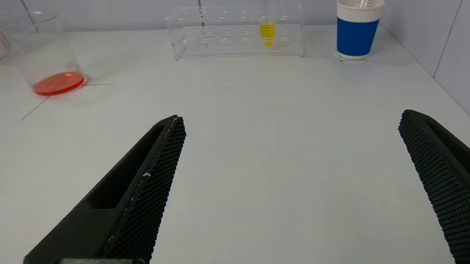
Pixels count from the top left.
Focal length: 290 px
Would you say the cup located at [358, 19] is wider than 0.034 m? Yes
